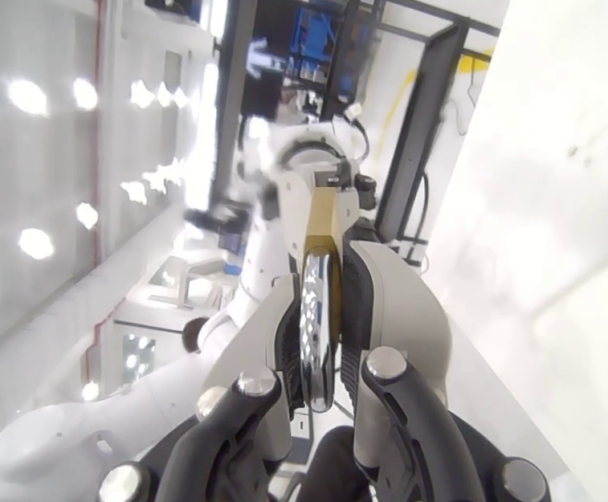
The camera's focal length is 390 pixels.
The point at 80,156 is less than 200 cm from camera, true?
Nope.
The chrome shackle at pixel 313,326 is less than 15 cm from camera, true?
Yep.
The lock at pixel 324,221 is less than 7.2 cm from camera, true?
Nope.
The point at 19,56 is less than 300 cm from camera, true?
Nope.
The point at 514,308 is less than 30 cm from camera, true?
Nope.
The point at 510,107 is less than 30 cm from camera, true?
Nope.
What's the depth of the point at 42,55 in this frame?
That's 413.2 cm.
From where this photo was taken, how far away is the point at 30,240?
The point at 30,240 sits about 435.3 cm away.
